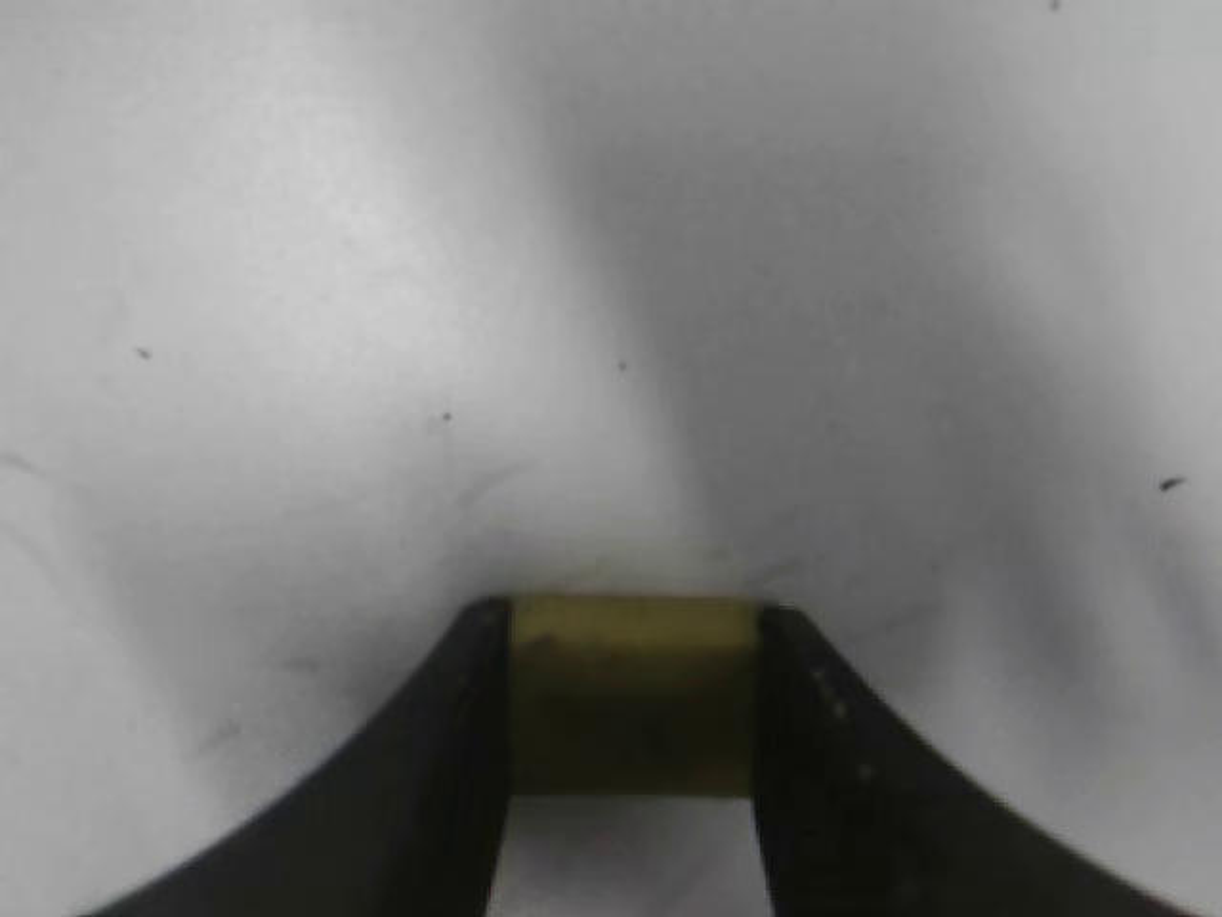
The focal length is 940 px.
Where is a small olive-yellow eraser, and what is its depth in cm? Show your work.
Pixel: (631, 698)
Endpoints: (632, 795), (634, 596)
Apparent size = sqrt((634 - 632)^2 + (795 - 596)^2) = 199 px
Actual size: about 2.4 cm
Depth = focal length * actual size / apparent size = 940 * 2.4 / 199 = 11.3 cm
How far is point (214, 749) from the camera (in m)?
0.128
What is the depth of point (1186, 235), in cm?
11.4
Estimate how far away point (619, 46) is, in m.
0.106
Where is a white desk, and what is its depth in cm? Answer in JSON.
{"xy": [382, 285], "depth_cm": 11.2}
